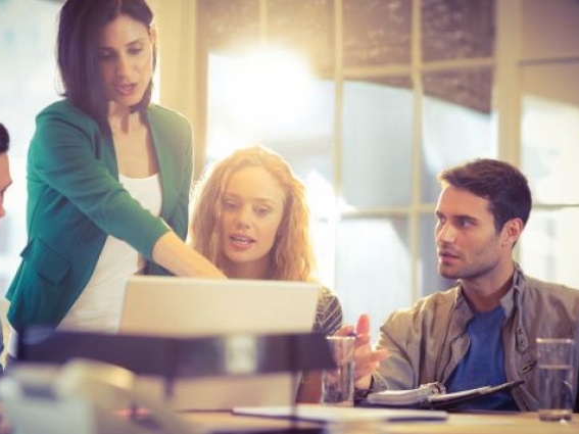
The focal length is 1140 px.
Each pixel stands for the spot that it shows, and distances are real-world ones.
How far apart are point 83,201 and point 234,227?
18.0 inches

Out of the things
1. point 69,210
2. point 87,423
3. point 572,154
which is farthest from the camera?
point 572,154

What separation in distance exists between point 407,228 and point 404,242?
0.19 feet

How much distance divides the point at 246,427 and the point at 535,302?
1.63 meters

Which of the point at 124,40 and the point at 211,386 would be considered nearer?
the point at 211,386

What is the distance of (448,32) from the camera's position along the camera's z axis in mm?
4362

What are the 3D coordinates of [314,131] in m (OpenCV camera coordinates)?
(0.10, -0.34, 4.54)

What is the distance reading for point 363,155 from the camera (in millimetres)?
4492

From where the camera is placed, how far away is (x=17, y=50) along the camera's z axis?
158 inches

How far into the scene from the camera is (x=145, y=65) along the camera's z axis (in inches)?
137

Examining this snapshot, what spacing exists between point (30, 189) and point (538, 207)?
6.24ft

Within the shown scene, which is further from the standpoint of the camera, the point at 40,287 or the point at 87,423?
the point at 40,287

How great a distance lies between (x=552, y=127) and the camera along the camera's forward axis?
4269mm

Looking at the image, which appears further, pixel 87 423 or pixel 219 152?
pixel 219 152

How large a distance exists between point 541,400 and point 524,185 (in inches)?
58.5

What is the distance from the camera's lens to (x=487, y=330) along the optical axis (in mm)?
3284

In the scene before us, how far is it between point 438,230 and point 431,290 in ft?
2.70

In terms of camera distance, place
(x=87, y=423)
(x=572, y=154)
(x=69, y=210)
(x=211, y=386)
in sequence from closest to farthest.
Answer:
(x=87, y=423), (x=211, y=386), (x=69, y=210), (x=572, y=154)

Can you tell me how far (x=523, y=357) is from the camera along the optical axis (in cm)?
316

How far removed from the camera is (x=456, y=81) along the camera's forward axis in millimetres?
4367

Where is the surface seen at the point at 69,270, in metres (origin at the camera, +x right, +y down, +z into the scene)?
(-0.66, 0.16, 3.39)

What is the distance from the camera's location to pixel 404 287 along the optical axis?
4.42 metres

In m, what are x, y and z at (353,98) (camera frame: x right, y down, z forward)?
(0.26, -0.47, 4.51)
